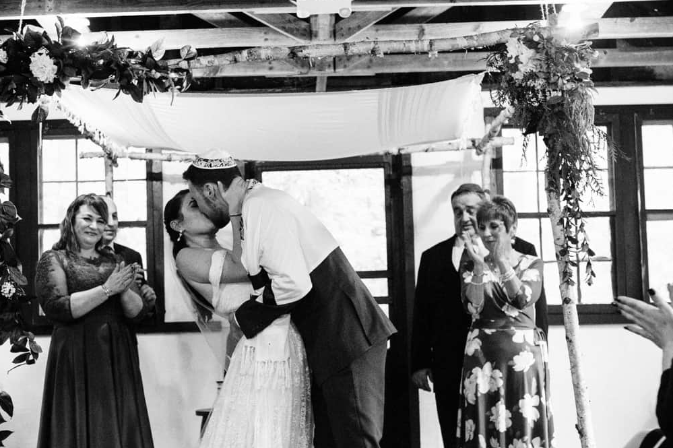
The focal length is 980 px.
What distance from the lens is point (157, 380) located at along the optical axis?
21.4 feet

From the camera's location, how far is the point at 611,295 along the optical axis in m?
6.77

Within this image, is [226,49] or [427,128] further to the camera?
[226,49]

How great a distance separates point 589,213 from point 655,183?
53 centimetres

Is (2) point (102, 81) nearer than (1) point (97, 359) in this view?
Yes

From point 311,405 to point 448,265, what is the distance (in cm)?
201

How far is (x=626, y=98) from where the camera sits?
275 inches

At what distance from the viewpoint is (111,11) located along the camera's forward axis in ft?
17.4

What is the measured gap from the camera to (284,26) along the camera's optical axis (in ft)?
19.3

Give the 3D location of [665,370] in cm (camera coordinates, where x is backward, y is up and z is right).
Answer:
(-236, -35, 77)

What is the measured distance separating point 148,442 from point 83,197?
1320 millimetres

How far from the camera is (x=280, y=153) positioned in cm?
559

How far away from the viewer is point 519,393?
509 centimetres

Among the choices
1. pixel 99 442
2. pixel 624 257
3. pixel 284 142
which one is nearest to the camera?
pixel 99 442

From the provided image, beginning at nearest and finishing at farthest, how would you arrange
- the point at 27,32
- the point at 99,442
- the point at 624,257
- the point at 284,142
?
the point at 27,32, the point at 99,442, the point at 284,142, the point at 624,257

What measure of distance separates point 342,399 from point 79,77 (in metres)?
1.67

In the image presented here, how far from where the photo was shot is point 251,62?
4925mm

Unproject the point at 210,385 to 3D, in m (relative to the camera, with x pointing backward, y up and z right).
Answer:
(-6.53, -1.09, -0.85)

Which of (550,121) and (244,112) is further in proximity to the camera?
(244,112)

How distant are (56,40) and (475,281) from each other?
2.47m

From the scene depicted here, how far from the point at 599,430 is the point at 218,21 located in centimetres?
371

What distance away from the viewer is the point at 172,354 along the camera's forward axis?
654 centimetres

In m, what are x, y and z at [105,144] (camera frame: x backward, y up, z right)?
(-5.49, 0.45, -1.31)
